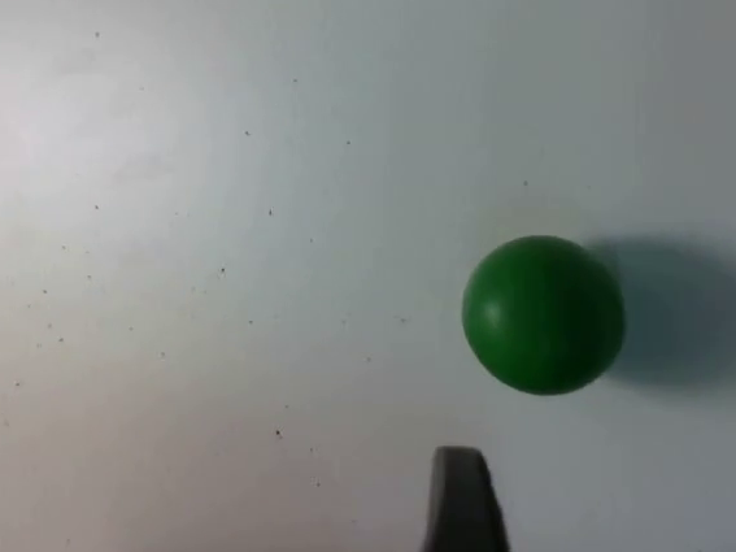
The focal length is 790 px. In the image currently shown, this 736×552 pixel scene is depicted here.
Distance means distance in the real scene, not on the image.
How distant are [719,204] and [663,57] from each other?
0.141 feet

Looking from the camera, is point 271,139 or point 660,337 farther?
point 271,139

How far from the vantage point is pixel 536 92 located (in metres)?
0.238

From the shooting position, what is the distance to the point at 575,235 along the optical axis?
0.777 feet

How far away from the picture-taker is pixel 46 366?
1.105ft

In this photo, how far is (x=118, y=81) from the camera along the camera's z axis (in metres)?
0.308

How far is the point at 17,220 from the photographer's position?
0.340 metres

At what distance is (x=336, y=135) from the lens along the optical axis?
10.57 inches

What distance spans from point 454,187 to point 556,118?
3.7 cm

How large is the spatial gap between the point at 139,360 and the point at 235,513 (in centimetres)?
7.1

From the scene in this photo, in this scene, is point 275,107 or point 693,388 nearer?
point 693,388

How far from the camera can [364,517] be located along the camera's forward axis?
27.7cm

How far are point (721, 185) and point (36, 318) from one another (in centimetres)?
27.0

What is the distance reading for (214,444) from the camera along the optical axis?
0.303 meters

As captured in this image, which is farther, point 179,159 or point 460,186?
point 179,159

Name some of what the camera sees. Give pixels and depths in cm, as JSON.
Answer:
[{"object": "small green ball", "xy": [543, 313], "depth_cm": 19.8}]

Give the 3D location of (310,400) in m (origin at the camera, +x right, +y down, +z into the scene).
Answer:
(-0.020, 0.045, 0.282)

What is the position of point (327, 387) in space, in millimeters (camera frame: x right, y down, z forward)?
(-14, 40, 279)
